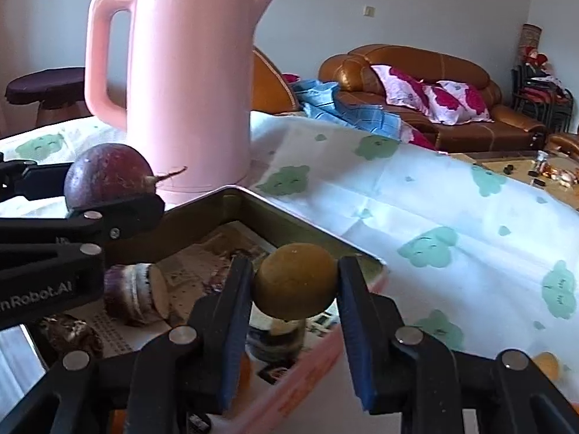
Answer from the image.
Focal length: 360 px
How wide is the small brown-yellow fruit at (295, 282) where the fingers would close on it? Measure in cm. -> 2.6
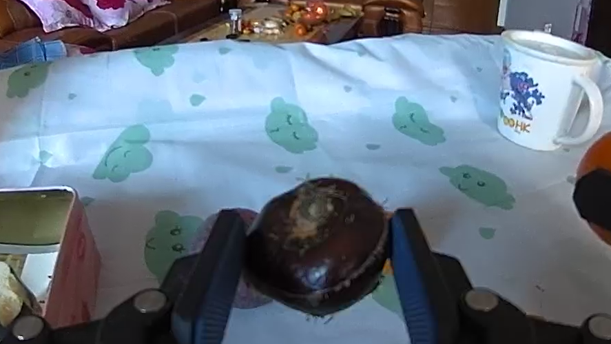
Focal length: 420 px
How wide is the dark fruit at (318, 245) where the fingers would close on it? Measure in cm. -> 3.8
